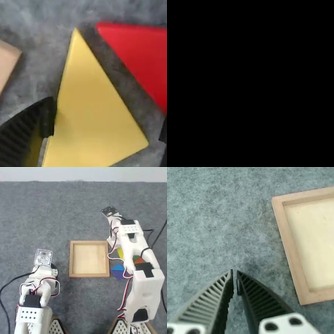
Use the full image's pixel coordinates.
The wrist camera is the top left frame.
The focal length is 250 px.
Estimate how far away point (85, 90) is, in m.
0.109
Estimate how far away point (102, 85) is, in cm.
10.8
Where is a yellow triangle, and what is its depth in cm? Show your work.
Pixel: (81, 94)
Edge pixels: (56, 113), (144, 134)
Size in pixels = √((144 - 56)² + (134 - 113)²) = 90 px
Physical size ≈ 4.3 cm
Distance from the camera = focal length · physical size / size in pixels = 250 · 4.3 / 90 = 11.9 cm
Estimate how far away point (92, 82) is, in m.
0.108
